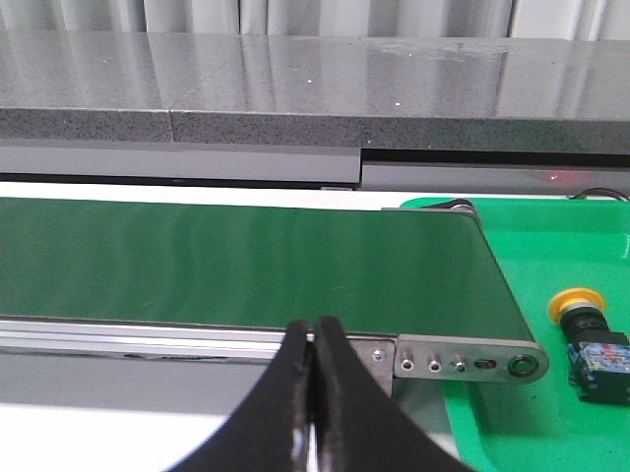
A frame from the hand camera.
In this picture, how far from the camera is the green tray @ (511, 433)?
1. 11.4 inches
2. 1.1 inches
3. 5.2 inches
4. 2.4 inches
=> 1.
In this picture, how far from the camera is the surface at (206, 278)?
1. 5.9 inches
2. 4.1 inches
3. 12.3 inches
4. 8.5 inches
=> 3.
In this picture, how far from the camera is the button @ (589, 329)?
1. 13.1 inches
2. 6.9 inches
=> 1.
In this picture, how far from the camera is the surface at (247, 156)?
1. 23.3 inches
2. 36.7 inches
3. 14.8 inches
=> 1.
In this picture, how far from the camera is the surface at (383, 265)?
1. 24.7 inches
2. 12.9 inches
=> 2.
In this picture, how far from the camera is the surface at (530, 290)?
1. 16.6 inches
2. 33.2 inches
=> 1.
